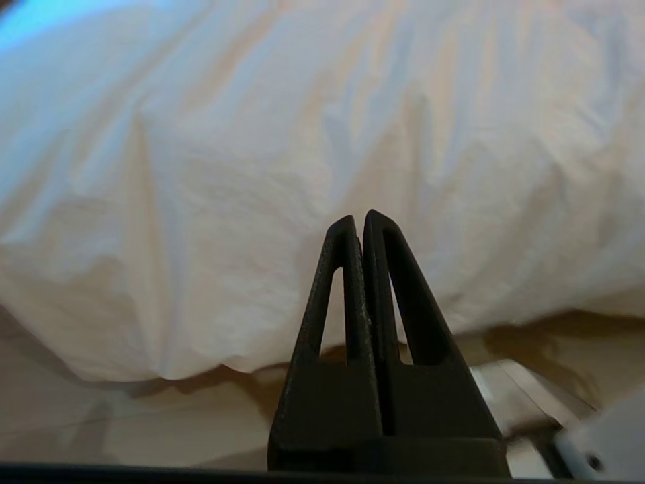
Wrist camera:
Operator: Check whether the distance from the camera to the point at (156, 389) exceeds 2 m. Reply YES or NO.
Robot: NO
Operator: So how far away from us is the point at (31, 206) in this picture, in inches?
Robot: 17.9 in
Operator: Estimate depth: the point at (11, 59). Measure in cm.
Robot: 47.4 cm
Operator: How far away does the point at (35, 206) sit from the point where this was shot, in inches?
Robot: 17.9 in
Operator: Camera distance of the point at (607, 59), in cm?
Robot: 59.0 cm
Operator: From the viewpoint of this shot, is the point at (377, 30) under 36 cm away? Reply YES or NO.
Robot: NO
